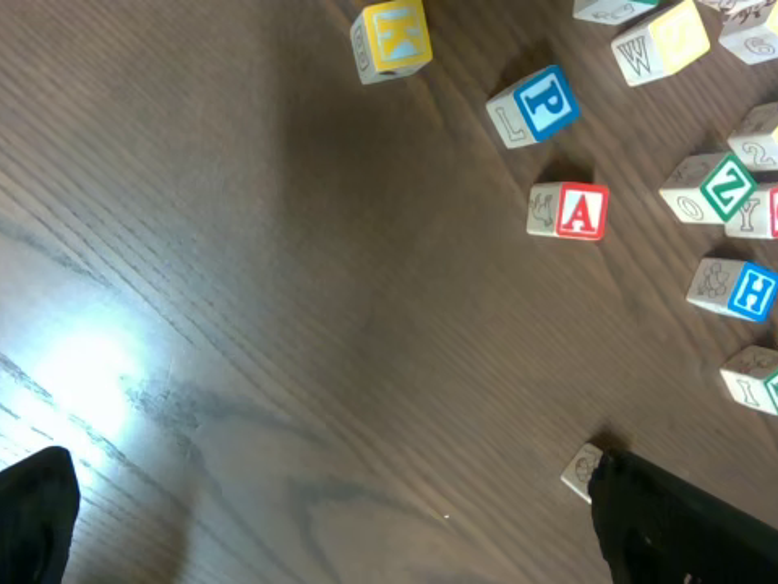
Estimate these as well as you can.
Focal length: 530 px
**Quick sanity check: is the blue-faced cube at <532, 111> closer than 10 cm to the end effector tips?**
no

**How big is the gap between the gripper tips and the wooden cube at <764, 373>? Roughly is fine. Tell me briefly.**
Looks like 36 cm.

